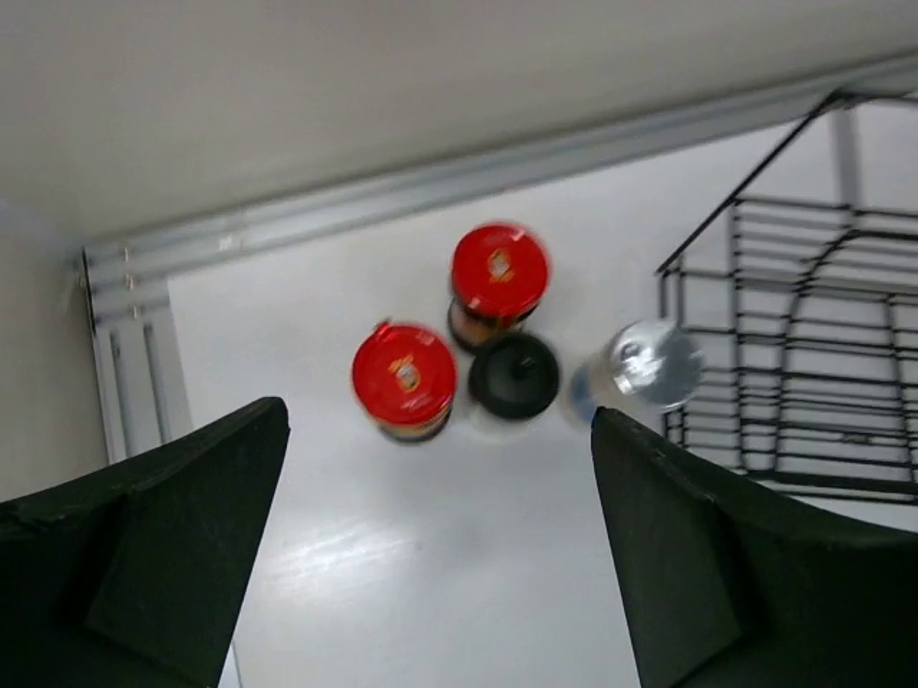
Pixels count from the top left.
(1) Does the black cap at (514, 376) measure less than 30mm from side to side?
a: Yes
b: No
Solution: b
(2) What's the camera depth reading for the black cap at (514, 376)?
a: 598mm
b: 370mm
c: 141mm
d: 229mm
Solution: b
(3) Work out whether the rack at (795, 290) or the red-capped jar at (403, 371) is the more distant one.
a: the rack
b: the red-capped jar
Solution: a
